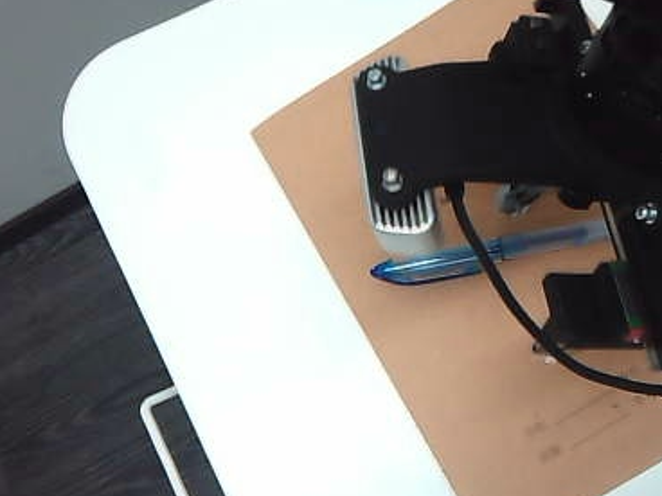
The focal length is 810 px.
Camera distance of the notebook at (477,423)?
383 mm
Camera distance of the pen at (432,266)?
397 mm
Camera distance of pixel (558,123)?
275 mm
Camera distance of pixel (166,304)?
451 mm
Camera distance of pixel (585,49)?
292 mm
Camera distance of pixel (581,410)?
370 mm
